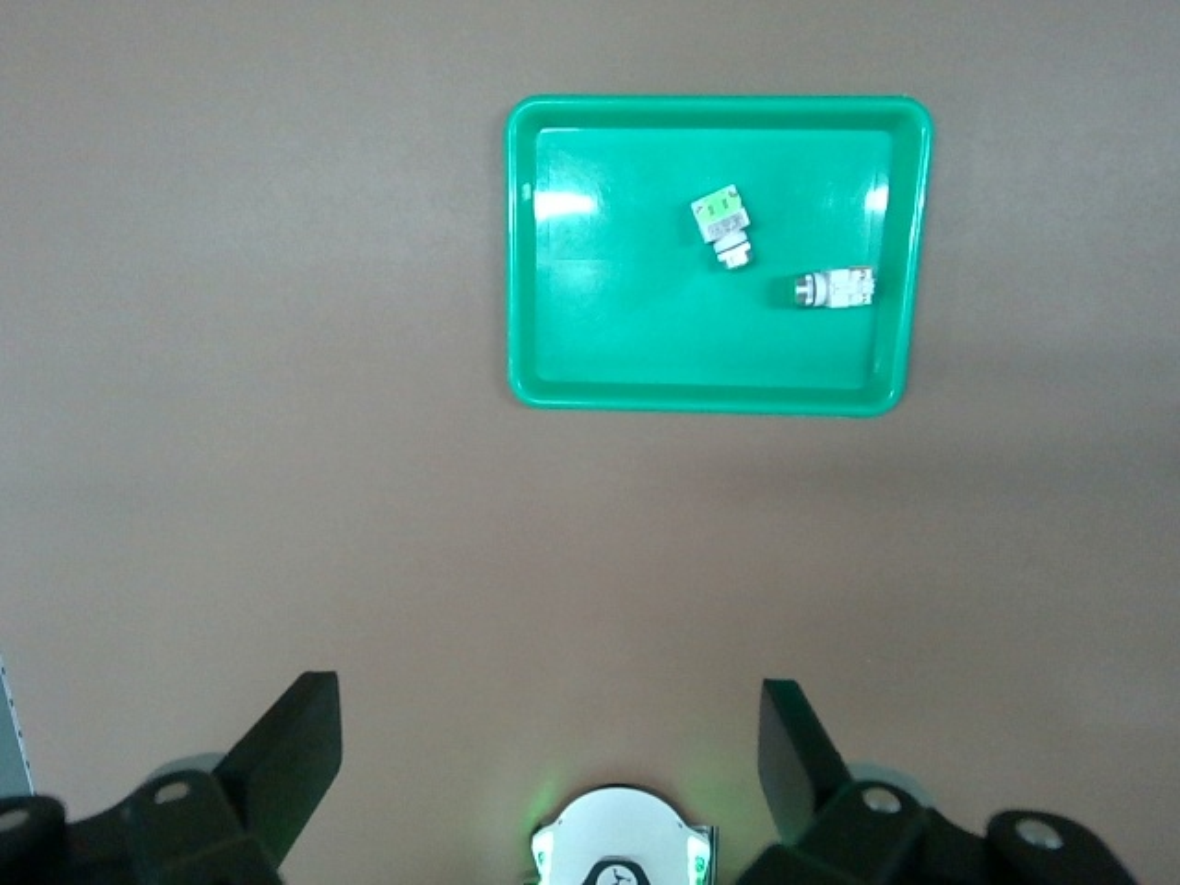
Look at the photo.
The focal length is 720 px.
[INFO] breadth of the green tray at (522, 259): 34 cm.
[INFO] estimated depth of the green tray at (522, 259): 61 cm.
